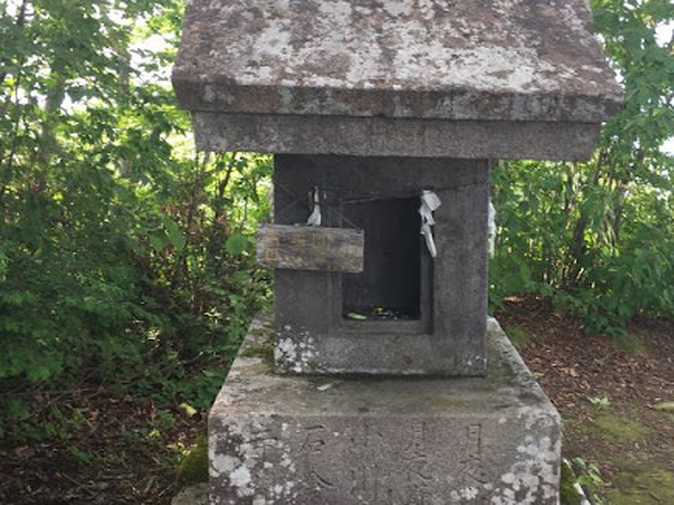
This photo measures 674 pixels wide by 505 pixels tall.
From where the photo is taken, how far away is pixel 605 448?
4389 mm

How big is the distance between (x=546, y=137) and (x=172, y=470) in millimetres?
2715

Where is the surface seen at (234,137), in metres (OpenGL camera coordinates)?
(-0.29, 0.33, -2.08)

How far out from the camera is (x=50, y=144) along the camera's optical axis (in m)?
3.94

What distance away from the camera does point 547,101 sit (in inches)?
77.6

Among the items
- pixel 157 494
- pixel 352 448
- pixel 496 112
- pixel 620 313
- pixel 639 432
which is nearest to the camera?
pixel 496 112

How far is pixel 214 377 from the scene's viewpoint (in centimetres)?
469

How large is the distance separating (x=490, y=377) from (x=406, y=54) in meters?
1.27

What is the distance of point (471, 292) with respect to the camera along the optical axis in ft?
8.60

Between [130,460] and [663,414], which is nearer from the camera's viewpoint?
[130,460]

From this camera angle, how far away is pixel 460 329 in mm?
2650

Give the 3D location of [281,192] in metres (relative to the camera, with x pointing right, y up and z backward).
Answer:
(-0.20, 0.21, -2.56)

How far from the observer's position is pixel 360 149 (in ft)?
6.91

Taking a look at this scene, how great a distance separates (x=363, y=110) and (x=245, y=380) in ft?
3.76

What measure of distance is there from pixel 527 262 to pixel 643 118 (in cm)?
229

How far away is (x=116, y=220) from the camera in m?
4.08

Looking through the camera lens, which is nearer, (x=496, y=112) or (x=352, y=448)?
(x=496, y=112)

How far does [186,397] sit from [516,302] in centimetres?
333

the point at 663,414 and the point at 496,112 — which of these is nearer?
the point at 496,112

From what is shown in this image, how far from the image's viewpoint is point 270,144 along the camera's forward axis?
2.10 metres

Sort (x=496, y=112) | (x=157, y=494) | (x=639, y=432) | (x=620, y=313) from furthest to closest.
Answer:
(x=620, y=313) > (x=639, y=432) > (x=157, y=494) > (x=496, y=112)

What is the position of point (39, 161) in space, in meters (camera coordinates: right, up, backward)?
(-1.62, 0.50, -3.98)

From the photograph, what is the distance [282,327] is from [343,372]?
28cm
